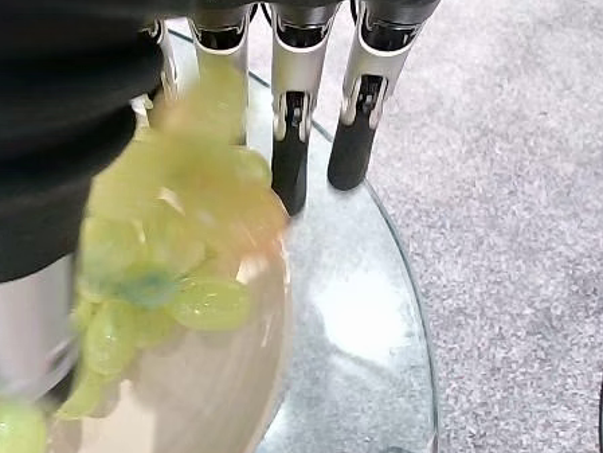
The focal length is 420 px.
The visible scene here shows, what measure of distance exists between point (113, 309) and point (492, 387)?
1.844ft

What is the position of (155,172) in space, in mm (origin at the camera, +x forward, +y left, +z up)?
(134, 47, 17)

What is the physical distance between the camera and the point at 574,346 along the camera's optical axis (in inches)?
23.70

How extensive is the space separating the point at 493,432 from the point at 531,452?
4.6 centimetres

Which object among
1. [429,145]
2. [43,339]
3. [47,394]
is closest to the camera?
[43,339]

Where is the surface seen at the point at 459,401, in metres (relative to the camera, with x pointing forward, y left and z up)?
(0.570, -0.199, -0.222)

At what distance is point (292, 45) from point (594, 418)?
0.64 m

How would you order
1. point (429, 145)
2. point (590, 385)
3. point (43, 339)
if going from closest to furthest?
point (43, 339)
point (590, 385)
point (429, 145)

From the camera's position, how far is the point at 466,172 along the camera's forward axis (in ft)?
2.24

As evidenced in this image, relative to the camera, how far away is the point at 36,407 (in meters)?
0.11

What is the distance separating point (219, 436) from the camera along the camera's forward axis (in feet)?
0.51

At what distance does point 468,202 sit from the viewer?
0.67 meters

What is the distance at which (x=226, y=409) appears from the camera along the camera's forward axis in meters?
0.16

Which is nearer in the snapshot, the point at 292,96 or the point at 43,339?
the point at 43,339

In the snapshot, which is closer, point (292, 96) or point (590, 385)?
point (292, 96)

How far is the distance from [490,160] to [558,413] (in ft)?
1.17

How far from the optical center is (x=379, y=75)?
13.4 cm

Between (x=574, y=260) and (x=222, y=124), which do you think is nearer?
(x=222, y=124)

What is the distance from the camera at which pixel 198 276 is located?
147 millimetres

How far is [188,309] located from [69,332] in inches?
2.00

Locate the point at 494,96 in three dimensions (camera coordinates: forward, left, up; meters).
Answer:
(0.735, -0.309, 0.211)

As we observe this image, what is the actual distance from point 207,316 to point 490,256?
57.6 cm

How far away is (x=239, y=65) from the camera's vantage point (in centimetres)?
11.6
